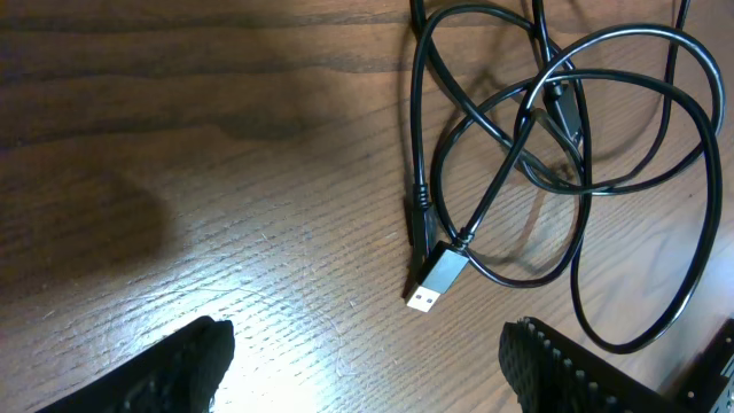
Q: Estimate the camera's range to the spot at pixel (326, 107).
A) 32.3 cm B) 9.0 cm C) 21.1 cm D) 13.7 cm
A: D) 13.7 cm
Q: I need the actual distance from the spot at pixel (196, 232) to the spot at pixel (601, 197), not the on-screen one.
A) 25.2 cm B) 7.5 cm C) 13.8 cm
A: A) 25.2 cm
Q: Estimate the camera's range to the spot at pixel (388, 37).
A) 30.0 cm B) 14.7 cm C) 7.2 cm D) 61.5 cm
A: B) 14.7 cm
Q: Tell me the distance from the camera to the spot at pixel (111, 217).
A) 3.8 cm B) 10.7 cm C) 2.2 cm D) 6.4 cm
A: B) 10.7 cm
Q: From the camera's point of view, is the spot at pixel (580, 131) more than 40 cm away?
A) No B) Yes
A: A) No
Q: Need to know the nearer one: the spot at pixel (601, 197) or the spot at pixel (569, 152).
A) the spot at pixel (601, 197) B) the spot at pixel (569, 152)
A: B) the spot at pixel (569, 152)
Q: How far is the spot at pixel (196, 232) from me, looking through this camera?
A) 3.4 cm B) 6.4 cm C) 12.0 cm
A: C) 12.0 cm
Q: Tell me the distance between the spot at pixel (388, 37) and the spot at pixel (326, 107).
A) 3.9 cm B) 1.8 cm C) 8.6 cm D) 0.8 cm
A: A) 3.9 cm
